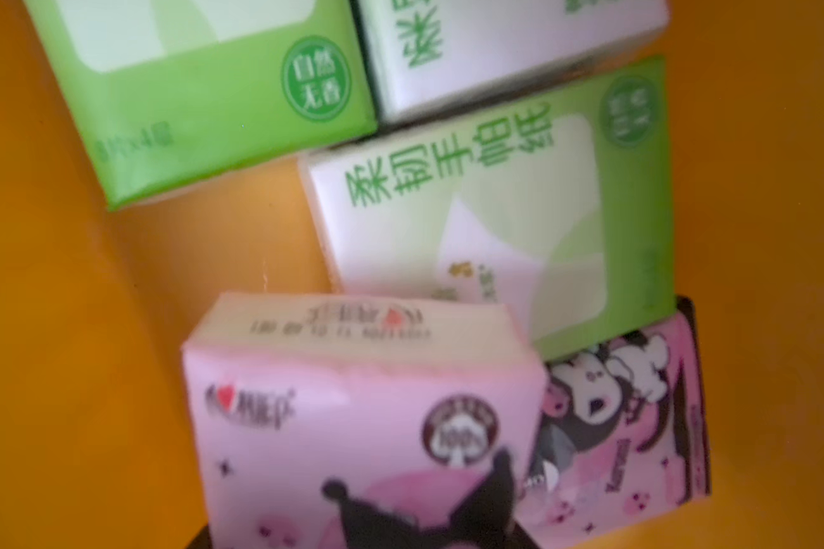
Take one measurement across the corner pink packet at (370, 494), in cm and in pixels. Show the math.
Physical size ~ 5.0 cm
Opposite edges: (204, 486), (514, 502)
Apparent size = sqrt((514 - 204)**2 + (502 - 486)**2) = 310 px
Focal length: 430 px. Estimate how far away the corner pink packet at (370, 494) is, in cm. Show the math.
Depth = focal length * physical size / apparent size = 430 * 5.0 / 310 = 6.9 cm
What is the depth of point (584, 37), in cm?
7.9
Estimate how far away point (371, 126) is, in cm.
7.9
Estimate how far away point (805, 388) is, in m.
0.086
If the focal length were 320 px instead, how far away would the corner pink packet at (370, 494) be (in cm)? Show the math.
Depth = focal length * physical size / apparent size = 320 * 5.0 / 310 = 5.2 cm
